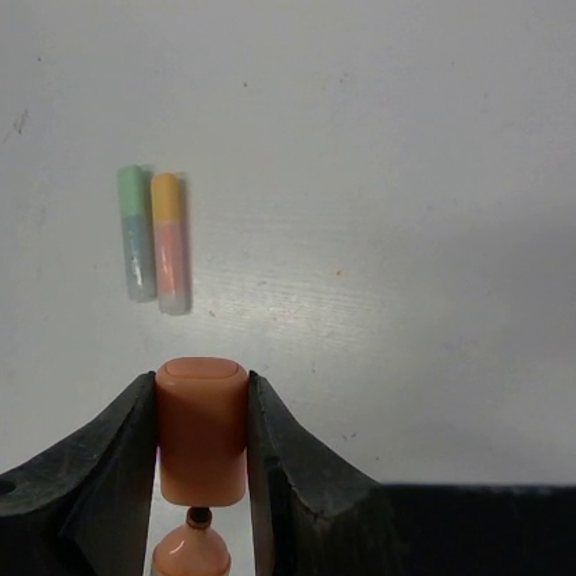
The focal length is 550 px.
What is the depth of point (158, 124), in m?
0.49
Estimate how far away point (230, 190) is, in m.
0.45
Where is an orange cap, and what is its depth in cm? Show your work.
Location: (202, 392)
Endpoints: (202, 357), (202, 505)
Size in pixels = 505 − 357 = 148 px
Physical size ≈ 4.0 cm
Depth = focal length × physical size / size in pixels = 550 × 4.0 / 148 = 14.9 cm
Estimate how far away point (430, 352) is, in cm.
38.1
